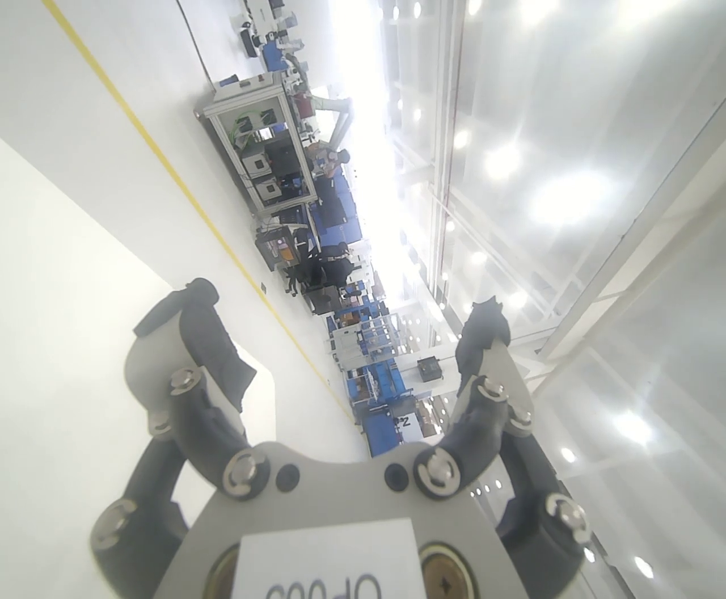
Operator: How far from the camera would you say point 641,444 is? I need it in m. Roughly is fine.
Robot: 4.06 m
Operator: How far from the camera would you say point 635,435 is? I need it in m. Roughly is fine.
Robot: 4.12 m
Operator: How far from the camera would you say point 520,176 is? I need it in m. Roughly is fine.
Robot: 4.72 m
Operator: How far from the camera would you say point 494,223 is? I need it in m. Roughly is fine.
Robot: 5.76 m
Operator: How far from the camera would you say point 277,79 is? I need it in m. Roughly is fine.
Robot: 2.73 m
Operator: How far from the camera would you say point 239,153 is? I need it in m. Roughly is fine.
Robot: 2.90 m
